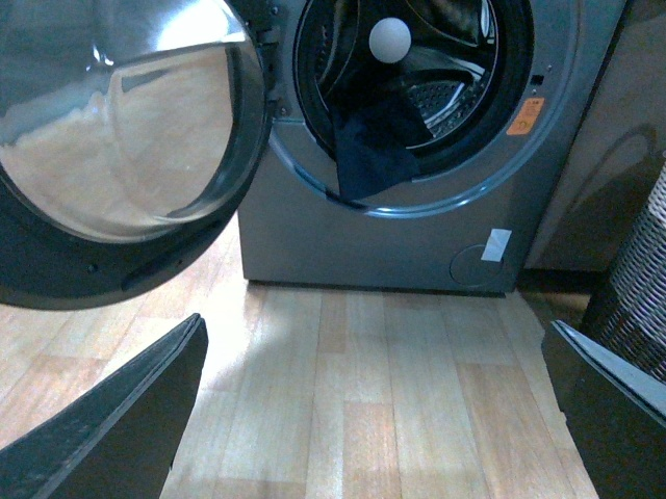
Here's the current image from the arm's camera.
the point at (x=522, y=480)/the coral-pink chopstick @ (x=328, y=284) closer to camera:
no coral-pink chopstick visible
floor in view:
yes
